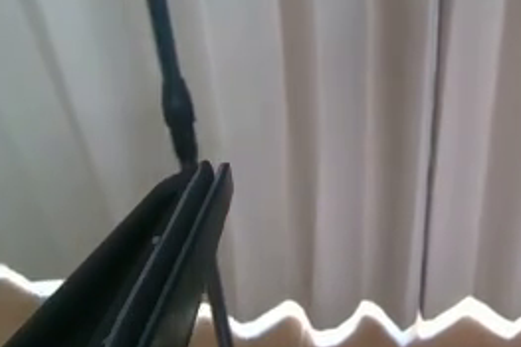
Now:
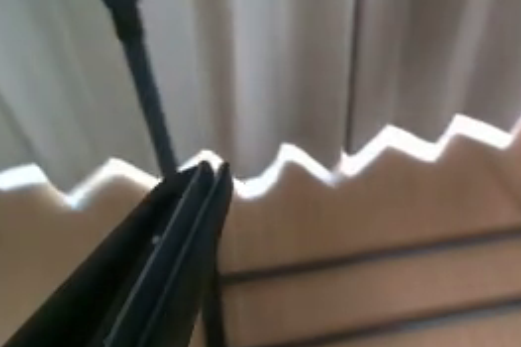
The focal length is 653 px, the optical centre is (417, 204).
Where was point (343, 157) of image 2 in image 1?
[419, 320]
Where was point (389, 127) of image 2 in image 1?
[468, 298]
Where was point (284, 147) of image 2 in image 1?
[363, 303]
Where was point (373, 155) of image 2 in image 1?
[449, 323]
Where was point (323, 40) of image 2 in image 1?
[403, 205]
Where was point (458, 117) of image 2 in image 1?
out of view
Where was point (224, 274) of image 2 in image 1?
out of view
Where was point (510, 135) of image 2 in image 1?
out of view
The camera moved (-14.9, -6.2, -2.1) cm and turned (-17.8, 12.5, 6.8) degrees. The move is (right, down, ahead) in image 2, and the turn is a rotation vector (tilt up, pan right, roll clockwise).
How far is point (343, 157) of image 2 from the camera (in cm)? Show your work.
Same point in image 1: (419, 320)
Lens distortion: small
Without the rotation = (419, 320) rotated by (17.8, -12.5, -6.8) degrees = (276, 123)
Disparity in x = 276 - 343 = -67 px
Pixels from centre = 276 - 417 = -141 px
Depth = (focal length * move right - pixels from centre * move ahead) / disparity = (653 * (-14.9) - (-141) * (-2.1)) / (-67) = (-9729.7 - 296.1) / (-67) = -10025.8 / (-67) = 149.6 cm
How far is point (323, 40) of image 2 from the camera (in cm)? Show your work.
Same point in image 1: (403, 205)
Lens distortion: small
Without the rotation = (403, 205) rotated by (17.8, -12.5, -6.8) degrees = (240, 3)
Disparity in x = 240 - 323 = -83 px
Pixels from centre = 240 - 417 = -177 px
Depth = (focal length * move right - pixels from centre * move ahead) / disparity = (653 * (-14.9) - (-177) * (-2.1)) / (-83) = (-9729.7 - 371.7) / (-83) = -10101.4 / (-83) = 121.7 cm
